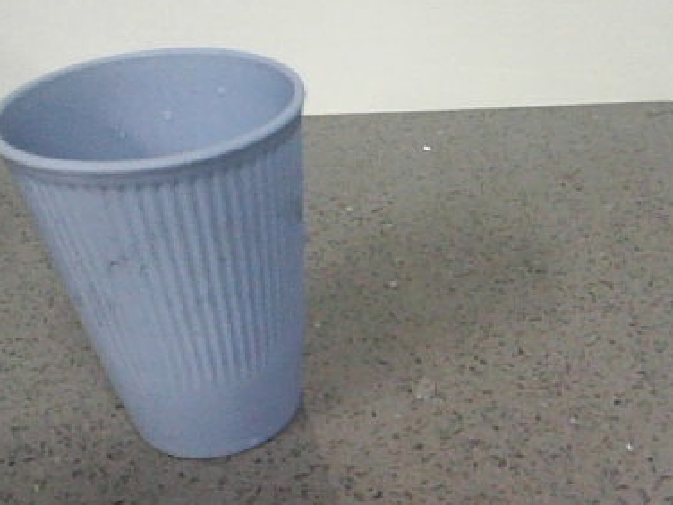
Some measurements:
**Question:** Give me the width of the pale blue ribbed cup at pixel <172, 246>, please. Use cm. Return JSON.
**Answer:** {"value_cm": 7.1}

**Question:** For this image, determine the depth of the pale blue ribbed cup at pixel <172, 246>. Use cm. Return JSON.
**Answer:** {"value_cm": 21.9}

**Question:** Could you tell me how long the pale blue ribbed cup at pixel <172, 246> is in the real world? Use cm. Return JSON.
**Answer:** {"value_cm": 12.0}

